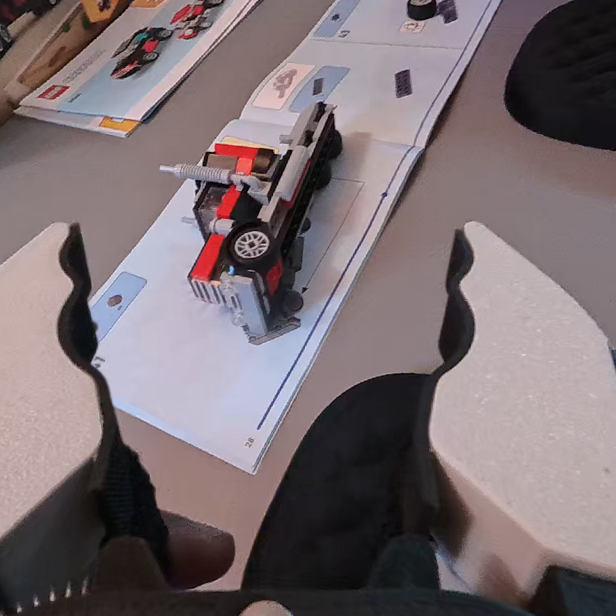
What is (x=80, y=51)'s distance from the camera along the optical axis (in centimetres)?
45.2

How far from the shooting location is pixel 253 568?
0.185 meters

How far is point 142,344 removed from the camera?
26.1cm

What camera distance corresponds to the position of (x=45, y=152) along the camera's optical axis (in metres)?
0.372

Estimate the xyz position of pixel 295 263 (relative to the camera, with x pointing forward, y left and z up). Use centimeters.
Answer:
(27.1, 0.8, 2.4)

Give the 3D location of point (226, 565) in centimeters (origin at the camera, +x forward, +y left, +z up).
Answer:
(18.9, 2.9, -8.4)

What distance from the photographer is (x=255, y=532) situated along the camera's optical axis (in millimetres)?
206

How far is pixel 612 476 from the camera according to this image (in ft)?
0.238

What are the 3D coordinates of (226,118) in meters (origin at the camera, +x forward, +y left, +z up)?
(0.359, 0.058, 0.132)

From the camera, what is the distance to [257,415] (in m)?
0.231

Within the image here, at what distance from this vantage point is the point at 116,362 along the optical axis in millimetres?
258

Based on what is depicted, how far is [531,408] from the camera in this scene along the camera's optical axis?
0.080m
